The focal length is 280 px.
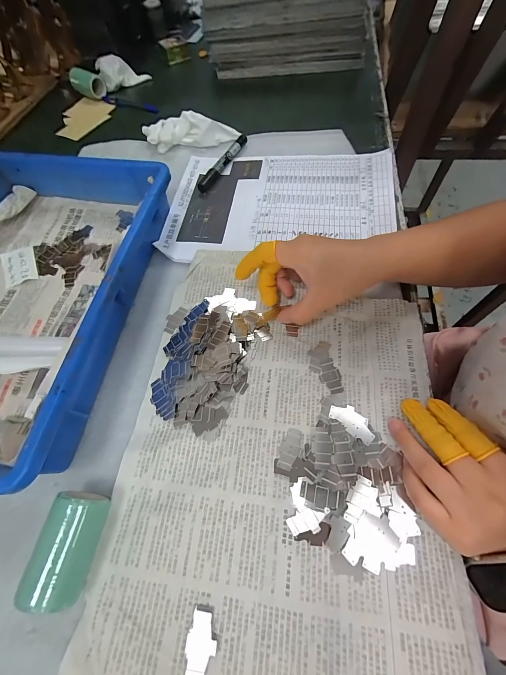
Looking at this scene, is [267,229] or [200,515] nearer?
[200,515]

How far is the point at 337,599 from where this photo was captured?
19.7 cm

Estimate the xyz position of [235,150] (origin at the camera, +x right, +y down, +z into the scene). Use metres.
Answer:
(-0.026, -0.288, 0.427)

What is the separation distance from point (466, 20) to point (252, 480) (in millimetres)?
559

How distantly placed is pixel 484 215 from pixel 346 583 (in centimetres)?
34.3

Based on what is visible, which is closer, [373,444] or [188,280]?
[373,444]

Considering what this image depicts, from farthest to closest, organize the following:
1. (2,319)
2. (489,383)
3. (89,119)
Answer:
(89,119) > (2,319) > (489,383)

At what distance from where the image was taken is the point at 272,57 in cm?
54.2

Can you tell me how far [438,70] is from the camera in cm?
37.2

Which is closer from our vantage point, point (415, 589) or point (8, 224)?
point (415, 589)

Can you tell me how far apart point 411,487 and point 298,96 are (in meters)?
0.661

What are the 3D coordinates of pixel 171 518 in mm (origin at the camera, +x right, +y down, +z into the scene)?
(-66, 147, 225)

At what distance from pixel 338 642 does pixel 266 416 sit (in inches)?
6.18

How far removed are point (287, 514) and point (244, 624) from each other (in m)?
0.075

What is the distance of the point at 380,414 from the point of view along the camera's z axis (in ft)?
0.829

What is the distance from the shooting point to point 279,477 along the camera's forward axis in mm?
236

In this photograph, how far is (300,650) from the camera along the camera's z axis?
18.7 cm

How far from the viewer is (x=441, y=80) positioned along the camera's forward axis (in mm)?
379

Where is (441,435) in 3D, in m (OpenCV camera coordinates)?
(0.148, 0.076, 0.218)

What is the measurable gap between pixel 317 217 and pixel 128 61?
589 mm

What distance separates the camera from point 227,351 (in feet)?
0.905

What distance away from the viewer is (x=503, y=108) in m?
0.563

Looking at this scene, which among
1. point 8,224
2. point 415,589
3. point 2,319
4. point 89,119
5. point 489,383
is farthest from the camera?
point 89,119
